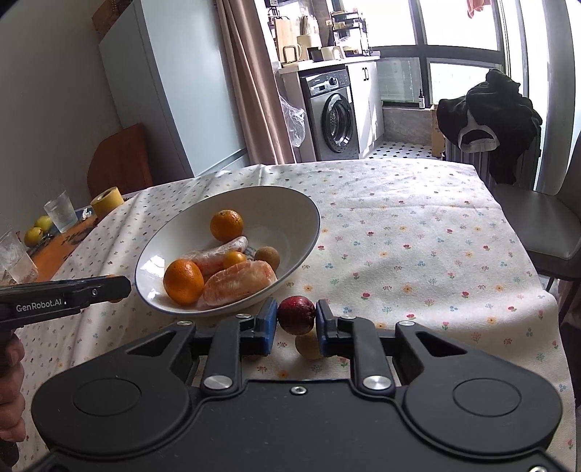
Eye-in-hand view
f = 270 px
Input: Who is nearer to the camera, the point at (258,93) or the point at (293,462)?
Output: the point at (293,462)
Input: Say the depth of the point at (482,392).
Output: 4.4 cm
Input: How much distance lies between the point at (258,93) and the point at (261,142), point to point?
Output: 23.8 cm
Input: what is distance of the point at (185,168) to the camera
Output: 99.6 cm
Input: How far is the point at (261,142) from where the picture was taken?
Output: 120.6 cm
